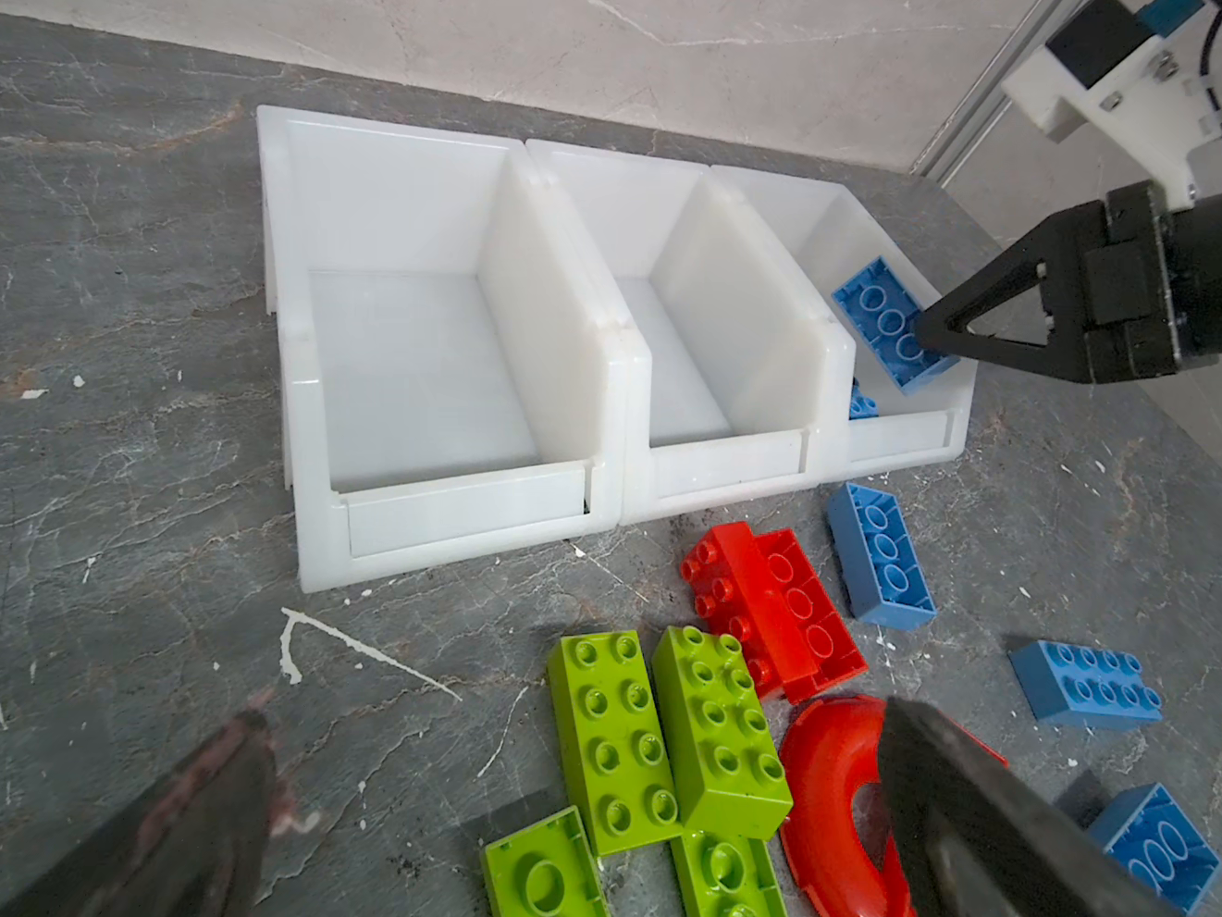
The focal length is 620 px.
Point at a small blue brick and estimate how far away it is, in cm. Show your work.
Location: (873, 300)
Edge pixels: (856, 274), (930, 377)
Apparent size = √((930 − 856)² + (377 − 274)²) = 127 px
Actual size ≈ 6.7 cm
Depth = focal length × actual size / apparent size = 620 × 6.7 / 127 = 32.7 cm
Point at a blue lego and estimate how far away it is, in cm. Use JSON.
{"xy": [879, 565], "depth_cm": 30.6}
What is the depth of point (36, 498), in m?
0.214
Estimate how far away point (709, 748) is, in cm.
20.5
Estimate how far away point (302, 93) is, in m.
0.411
